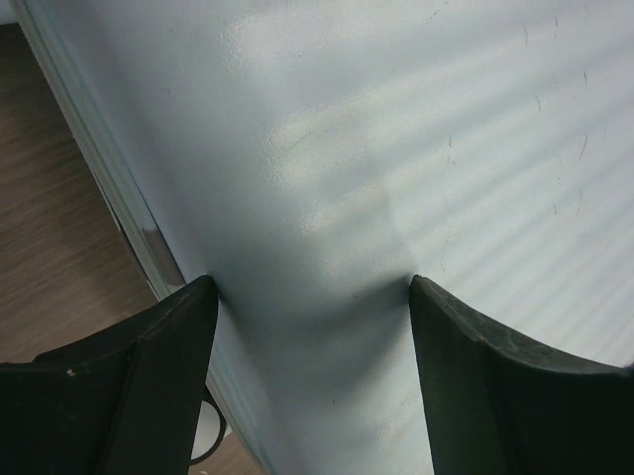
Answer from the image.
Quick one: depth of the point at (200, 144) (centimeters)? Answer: about 11.9 centimeters
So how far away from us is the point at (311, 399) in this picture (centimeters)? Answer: about 14.6 centimeters
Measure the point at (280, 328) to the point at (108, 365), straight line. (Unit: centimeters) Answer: about 7.3 centimeters
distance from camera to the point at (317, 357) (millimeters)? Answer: about 143 millimeters
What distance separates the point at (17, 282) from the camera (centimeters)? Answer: about 27.1 centimeters
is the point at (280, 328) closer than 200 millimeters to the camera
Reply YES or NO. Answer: YES
